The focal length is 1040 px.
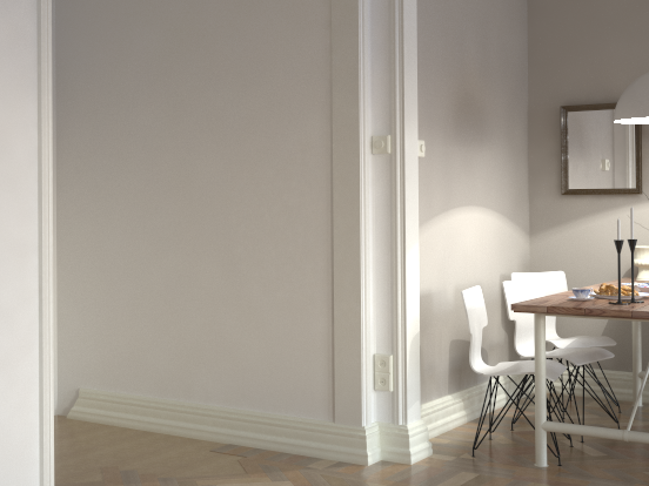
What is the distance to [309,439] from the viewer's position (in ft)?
16.6

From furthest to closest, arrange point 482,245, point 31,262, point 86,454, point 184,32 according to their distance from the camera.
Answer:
point 482,245 → point 184,32 → point 86,454 → point 31,262

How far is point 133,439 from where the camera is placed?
5.35m

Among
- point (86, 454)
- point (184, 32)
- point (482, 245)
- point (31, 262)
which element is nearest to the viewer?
point (31, 262)

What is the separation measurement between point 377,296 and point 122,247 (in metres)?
1.51

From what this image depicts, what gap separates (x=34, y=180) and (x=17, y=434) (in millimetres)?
765

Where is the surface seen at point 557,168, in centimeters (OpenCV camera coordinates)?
(146, -48, 675)

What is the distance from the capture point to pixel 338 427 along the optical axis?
16.4ft

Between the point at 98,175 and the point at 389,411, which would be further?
the point at 98,175

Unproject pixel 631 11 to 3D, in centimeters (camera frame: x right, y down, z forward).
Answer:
(185, -141, 649)

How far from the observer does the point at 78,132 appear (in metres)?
5.79

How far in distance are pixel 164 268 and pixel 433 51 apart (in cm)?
184

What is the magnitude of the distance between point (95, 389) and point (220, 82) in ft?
6.14

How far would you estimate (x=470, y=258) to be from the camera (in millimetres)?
6030

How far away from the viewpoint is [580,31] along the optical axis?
6.65m

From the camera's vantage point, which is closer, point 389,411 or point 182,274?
point 389,411

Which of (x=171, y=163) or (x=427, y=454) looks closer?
(x=427, y=454)

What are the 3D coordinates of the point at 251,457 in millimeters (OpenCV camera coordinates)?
(-354, 1021, 5014)

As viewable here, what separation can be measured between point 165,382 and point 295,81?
1.75 metres

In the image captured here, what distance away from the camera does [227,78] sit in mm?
5254

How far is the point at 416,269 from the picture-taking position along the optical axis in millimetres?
5054

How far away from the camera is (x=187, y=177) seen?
541 centimetres

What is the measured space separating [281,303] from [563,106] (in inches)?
101
